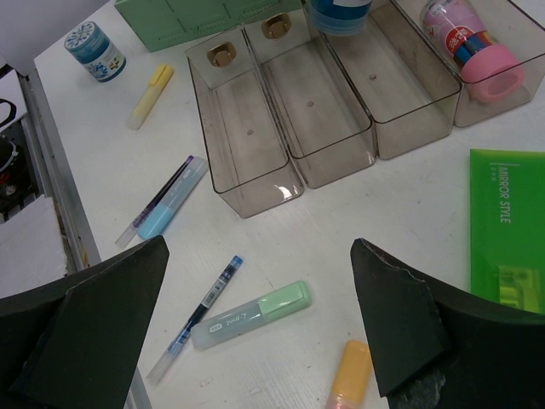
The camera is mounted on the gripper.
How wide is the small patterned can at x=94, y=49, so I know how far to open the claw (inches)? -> I'd put it at 2.5 inches.
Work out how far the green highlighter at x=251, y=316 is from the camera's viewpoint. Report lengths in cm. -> About 29.9 centimeters.
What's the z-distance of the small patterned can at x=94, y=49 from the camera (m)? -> I'd estimate 0.536 meters.
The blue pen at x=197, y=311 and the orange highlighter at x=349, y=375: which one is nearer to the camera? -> Should be the orange highlighter.
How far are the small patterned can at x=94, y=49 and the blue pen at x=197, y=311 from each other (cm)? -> It comes to 47.0 centimeters.
